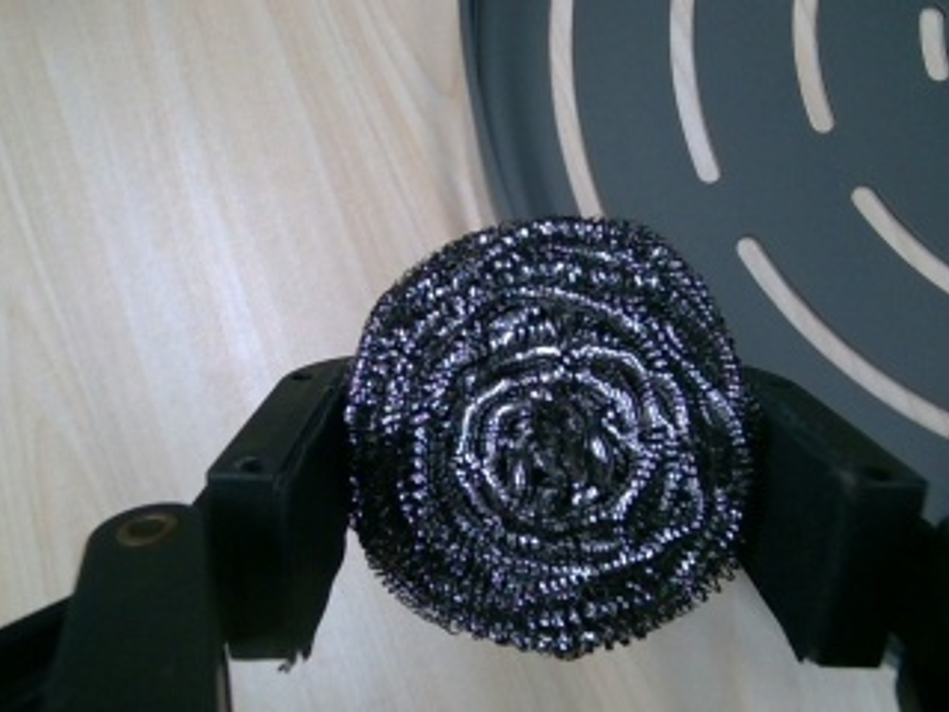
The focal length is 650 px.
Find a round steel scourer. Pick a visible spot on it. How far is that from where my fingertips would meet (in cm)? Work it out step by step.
Where the fingertips would meet: at (518, 393), depth ≈ 11.2 cm
Round steel scourer: at (550, 401), depth ≈ 6.9 cm
Ahead = object depth − fingertip depth = 6.9 − 11.2 = -4.3 cm
Right of the fingertips ≈ 0.0 cm
Down from the fingertips ≈ -0.2 cm
Distance = √(ahead² + right² + down²) = √((-4.3)² + 0.0² + (-0.2)²) = 4.3 cm
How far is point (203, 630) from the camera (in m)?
0.05
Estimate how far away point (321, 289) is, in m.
0.21
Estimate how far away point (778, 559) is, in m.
0.07
